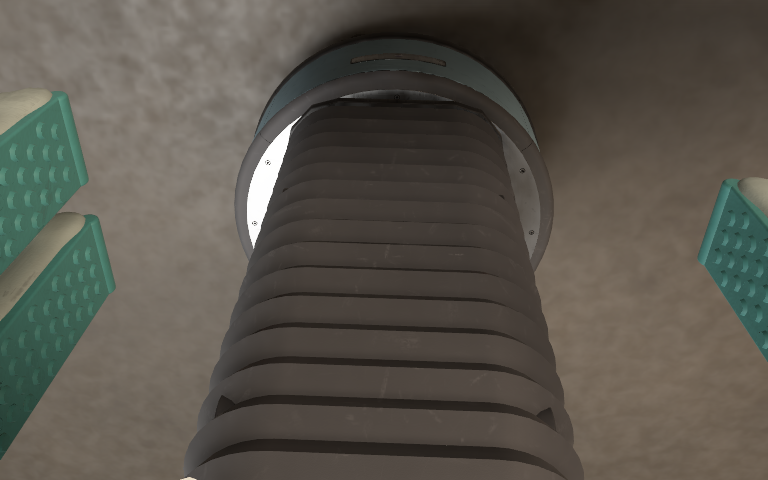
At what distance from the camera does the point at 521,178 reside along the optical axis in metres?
1.01

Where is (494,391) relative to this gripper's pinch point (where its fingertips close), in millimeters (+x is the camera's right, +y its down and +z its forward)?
(81, 121, 378)

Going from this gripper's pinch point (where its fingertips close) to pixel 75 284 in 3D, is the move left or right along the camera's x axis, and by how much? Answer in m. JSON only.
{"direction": "left", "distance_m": 0.061}

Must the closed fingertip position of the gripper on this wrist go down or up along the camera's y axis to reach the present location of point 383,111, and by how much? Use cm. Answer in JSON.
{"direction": "up", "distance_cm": 16.8}

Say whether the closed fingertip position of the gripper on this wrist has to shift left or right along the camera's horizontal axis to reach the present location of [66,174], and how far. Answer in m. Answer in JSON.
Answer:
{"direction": "left", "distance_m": 0.060}

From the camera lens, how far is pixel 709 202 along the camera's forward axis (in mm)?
1298

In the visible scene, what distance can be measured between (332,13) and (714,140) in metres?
0.72

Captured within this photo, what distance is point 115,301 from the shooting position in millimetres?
1487

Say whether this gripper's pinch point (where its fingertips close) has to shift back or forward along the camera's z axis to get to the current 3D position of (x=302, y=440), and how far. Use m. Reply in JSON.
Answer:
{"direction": "forward", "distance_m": 0.341}

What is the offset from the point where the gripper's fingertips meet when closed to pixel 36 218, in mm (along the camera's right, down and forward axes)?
(-61, 3, -20)

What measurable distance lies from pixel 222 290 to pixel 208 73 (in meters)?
0.49

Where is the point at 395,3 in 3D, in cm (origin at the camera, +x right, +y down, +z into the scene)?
(1.9, -38.7, 110.5)

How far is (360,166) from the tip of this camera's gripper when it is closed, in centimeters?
65.9

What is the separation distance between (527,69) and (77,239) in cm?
111.5

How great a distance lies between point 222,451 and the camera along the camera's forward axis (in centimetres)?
47.1

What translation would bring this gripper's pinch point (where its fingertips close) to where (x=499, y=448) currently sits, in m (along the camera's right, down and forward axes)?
(0.078, 0.152, 0.338)

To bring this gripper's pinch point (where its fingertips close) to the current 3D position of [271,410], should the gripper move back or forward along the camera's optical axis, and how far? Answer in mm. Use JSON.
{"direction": "forward", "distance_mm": 351}

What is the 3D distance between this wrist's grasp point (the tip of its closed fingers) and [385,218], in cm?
57.9

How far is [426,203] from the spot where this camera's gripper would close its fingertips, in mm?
588

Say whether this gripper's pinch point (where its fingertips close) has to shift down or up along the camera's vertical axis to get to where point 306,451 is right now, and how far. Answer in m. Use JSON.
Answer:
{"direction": "down", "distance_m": 0.148}
